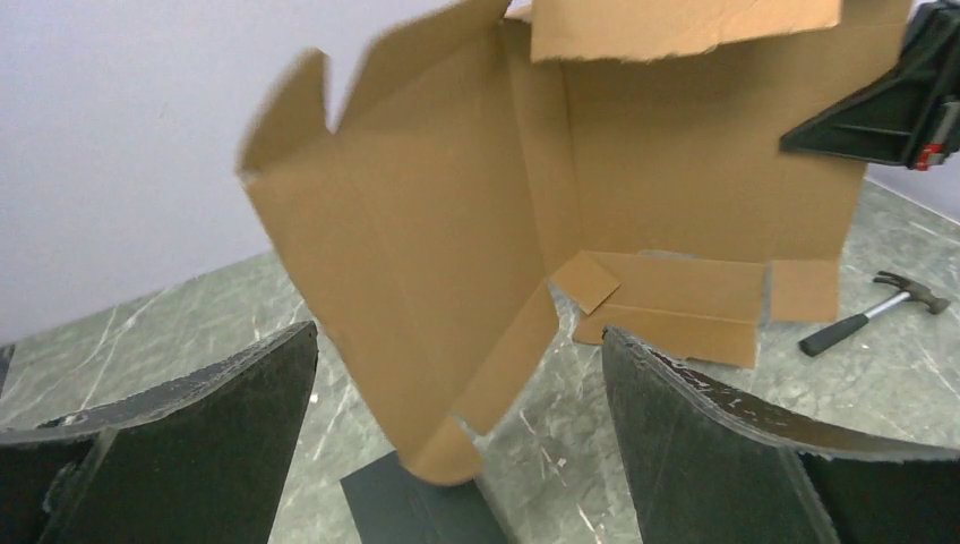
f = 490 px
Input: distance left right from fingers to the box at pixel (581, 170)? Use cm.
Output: Right 10.2 cm
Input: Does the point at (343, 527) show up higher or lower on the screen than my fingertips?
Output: Lower
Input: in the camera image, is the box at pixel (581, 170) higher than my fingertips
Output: Yes
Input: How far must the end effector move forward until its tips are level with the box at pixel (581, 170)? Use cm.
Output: 29.7 cm
